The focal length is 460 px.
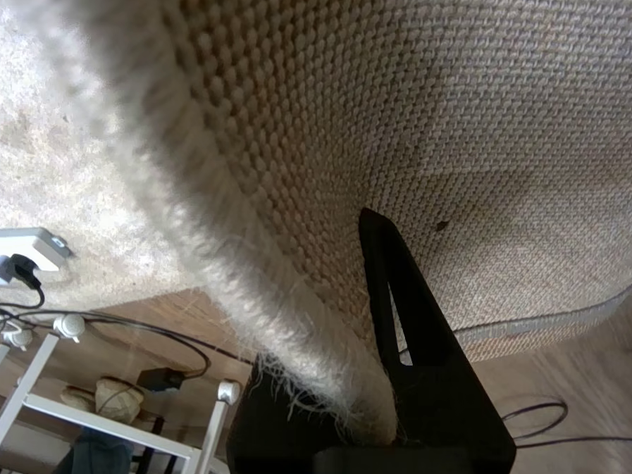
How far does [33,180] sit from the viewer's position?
48.5 centimetres

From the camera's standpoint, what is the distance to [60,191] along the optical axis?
0.49 metres

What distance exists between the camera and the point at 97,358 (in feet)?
3.50

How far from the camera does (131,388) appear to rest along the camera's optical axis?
1.18m

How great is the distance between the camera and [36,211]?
539 mm

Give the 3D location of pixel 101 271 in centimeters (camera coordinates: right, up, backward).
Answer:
(-30.4, -4.9, -63.8)

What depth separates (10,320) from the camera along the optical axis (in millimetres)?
848

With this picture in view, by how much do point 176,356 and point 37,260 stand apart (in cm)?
41.2

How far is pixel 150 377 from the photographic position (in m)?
1.07

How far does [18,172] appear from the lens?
0.48 meters

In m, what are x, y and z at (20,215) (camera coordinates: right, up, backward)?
(-0.365, 0.026, -0.551)
